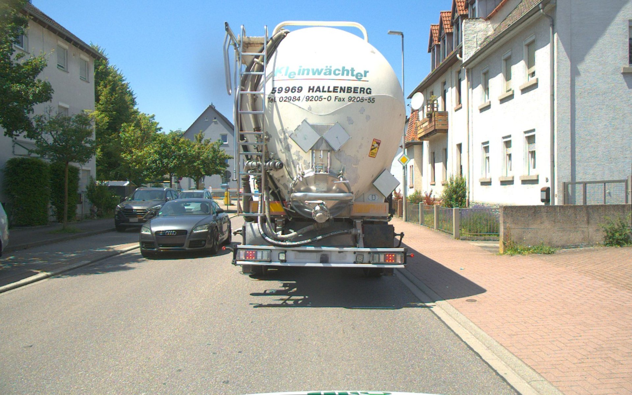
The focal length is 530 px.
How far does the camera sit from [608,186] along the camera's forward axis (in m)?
15.7

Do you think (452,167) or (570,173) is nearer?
(570,173)

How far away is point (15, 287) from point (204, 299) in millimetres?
3800

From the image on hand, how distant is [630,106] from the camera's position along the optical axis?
51.3 feet

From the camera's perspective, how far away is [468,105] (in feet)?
79.6

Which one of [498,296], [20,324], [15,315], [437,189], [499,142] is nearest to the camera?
[20,324]

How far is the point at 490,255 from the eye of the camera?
466 inches

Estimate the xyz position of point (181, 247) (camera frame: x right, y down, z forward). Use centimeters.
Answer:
(-338, 123, 1286)

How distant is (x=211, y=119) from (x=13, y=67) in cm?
6307

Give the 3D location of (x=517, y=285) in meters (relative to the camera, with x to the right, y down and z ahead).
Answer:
(3.06, 1.35, 8.29)

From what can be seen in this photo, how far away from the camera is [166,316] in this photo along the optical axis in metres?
6.50

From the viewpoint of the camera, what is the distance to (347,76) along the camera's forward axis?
703 centimetres

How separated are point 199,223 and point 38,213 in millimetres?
10409

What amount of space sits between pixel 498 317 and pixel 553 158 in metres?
10.7

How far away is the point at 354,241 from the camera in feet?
24.8

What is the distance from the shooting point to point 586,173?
619 inches

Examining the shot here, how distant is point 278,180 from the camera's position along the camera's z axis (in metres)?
7.39

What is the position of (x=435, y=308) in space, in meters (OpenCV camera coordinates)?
(1.52, 1.45, 7.08)

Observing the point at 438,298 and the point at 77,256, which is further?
the point at 77,256

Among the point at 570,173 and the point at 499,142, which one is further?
the point at 499,142

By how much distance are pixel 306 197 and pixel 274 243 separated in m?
0.76

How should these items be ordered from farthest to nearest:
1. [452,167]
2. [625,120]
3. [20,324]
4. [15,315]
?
[452,167], [625,120], [15,315], [20,324]

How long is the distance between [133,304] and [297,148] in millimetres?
3090
